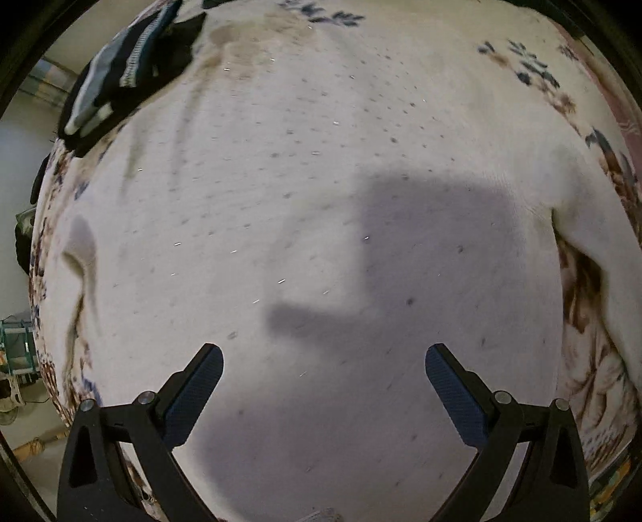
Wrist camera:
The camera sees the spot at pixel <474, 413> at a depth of 0.064 m.
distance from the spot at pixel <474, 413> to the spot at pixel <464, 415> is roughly 0.009 m
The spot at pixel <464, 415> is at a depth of 0.070 m.
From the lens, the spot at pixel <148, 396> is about 0.064 m away.
